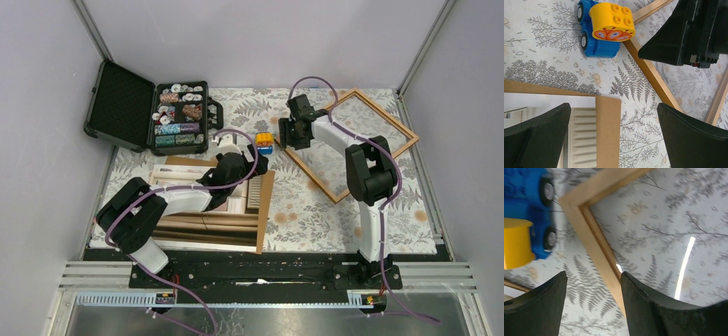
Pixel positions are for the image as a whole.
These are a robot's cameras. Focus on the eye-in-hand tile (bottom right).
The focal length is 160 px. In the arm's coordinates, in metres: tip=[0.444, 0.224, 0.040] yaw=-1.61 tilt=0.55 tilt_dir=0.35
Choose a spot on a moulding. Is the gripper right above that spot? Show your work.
Moulding: pixel (598, 246)
Where the gripper would land: (596, 268)
Offset right in the image ≈ 0.002 m
Offset up in the image ≈ 0.024 m
Image right, in the arm's axes = (cos(yaw), sin(yaw)) = (cos(-1.61), sin(-1.61)) = (-0.039, -0.999)
Image up, in the arm's axes = (-sin(yaw), cos(yaw)) = (0.999, -0.039)
Move = offset right · image right + offset up · image up = 0.002 · (-0.039, -0.999) + 0.024 · (0.999, -0.039) = (0.024, -0.003) m
New position = tip + move = (0.444, 0.224) + (0.024, -0.003) = (0.468, 0.221) m
Length of the move = √(0.024² + (-0.003)²) = 0.024 m
Lined up (within 0.02 m)? 0.024 ≥ 0.02, so no
